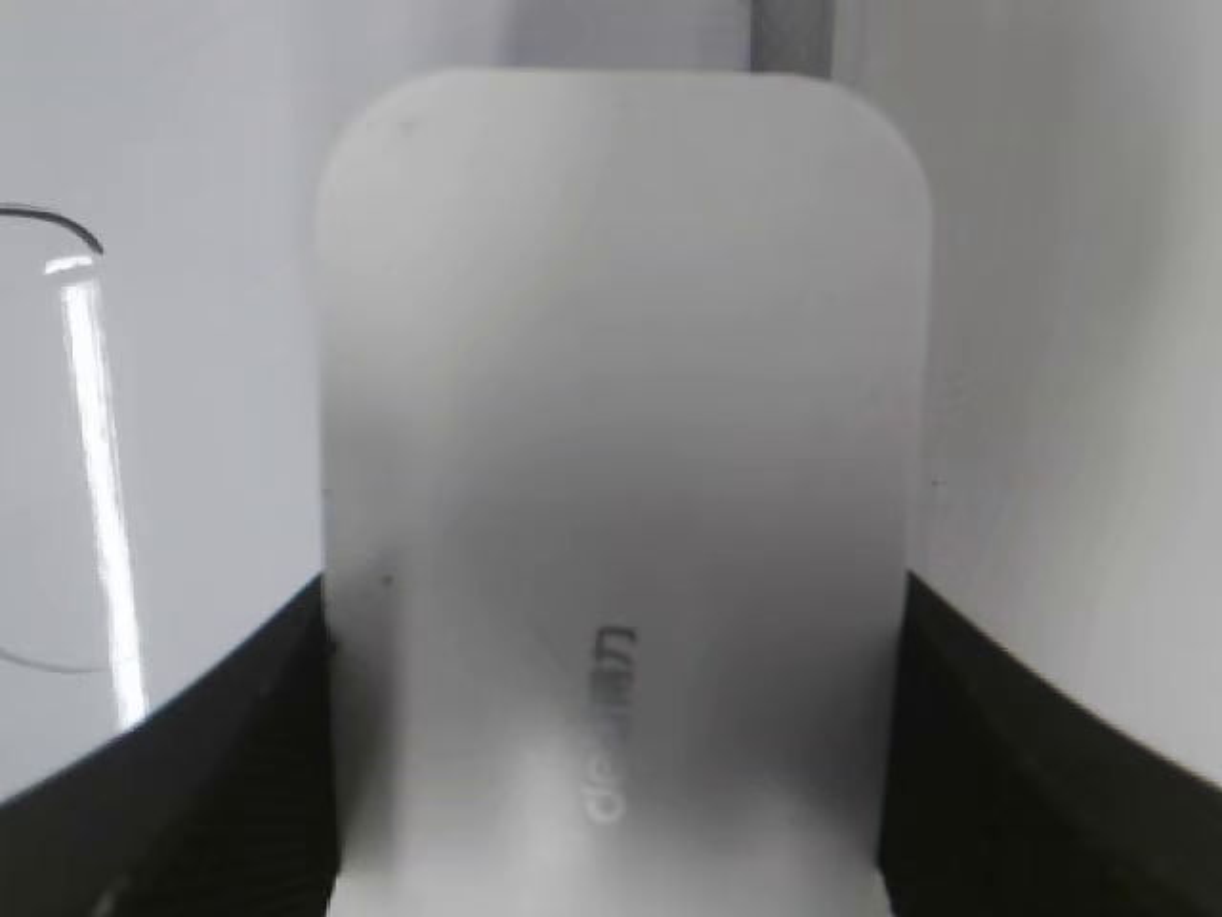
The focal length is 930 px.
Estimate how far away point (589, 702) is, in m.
0.10
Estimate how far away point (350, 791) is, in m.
0.10
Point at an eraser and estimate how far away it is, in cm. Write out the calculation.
Pixel: (611, 419)
Edges: (327, 492), (907, 492)
Size in pixels = 907 - 327 = 580 px
Physical size: about 6.0 cm
Distance from the camera = focal length * physical size / size in pixels = 930 * 6.0 / 580 = 9.6 cm
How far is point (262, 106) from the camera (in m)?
0.17
